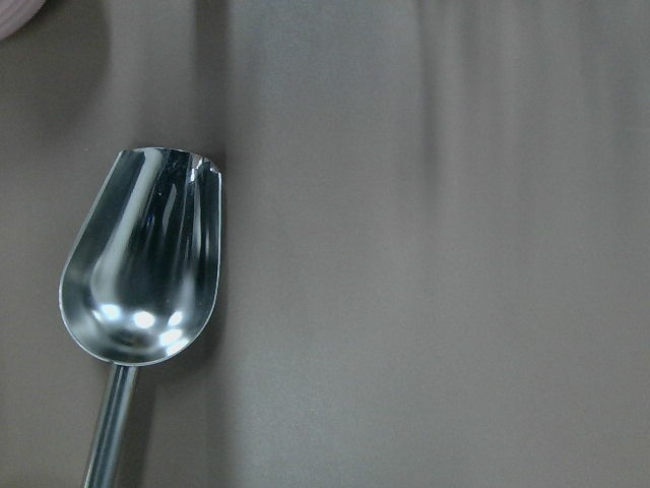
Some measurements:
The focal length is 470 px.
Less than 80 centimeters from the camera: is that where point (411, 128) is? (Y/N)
Y
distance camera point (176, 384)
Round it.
34 centimeters
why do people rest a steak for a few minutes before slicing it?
Resting helps the meat hold on to more of its juices when it's cut.
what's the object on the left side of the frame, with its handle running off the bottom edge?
It's a shiny metal scoop.
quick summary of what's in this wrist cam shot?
A shiny metal scoop lies on a plain grey surface, with the edge of a pale pinkish object just visible in the top left corner.
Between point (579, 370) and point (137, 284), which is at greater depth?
point (579, 370)
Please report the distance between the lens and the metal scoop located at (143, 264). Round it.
29 centimeters
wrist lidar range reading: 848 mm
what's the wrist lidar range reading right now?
848 mm
